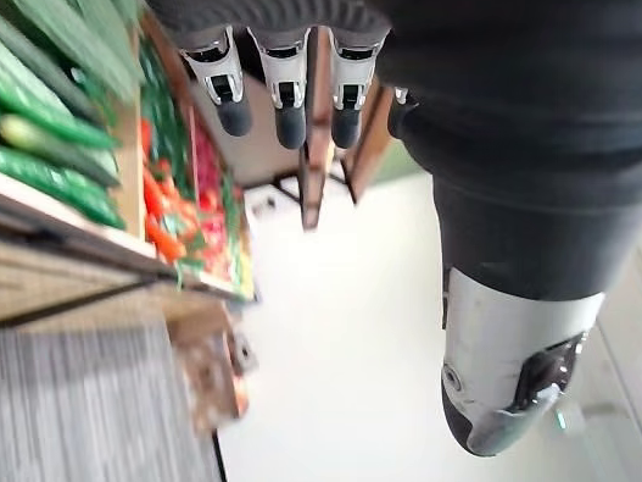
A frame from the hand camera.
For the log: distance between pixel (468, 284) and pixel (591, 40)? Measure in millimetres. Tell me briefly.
approx 58 millimeters
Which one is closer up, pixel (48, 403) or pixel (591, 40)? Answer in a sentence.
I'd say pixel (591, 40).
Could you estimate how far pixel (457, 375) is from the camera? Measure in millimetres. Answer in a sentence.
Its depth is about 115 millimeters.
